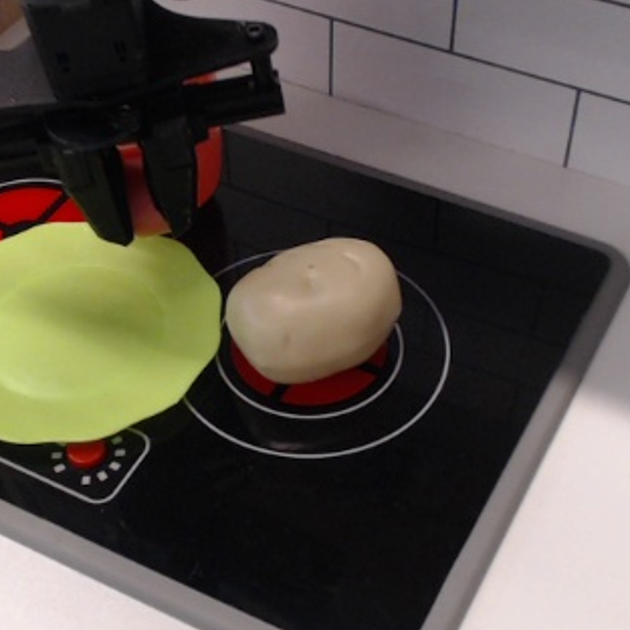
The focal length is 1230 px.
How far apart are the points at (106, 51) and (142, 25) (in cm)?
2.2
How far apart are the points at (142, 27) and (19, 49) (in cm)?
4.0
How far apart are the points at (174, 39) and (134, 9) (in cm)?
2.5
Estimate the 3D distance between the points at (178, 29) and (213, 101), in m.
0.024
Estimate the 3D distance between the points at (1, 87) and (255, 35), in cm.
7.6
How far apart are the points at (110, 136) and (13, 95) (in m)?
0.033
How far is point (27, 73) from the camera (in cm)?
36.0
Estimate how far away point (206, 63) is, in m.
0.355
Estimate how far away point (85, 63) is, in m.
0.343
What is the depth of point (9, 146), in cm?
37.3
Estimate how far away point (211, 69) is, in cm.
35.5
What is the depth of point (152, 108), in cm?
37.2
